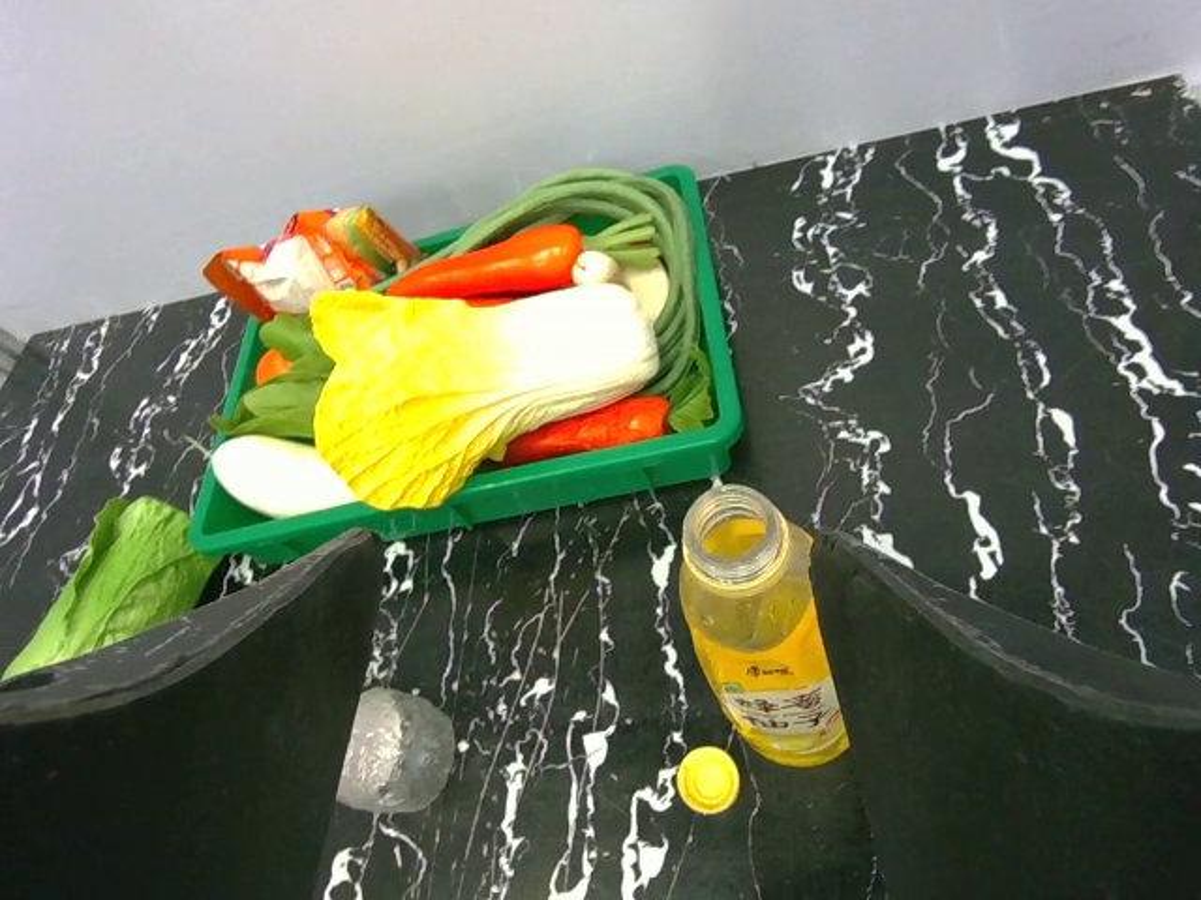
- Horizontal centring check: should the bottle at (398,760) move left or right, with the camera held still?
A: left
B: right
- B
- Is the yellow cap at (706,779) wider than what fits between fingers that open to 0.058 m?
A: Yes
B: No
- B
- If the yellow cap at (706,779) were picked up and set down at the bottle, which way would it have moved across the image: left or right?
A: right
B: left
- B
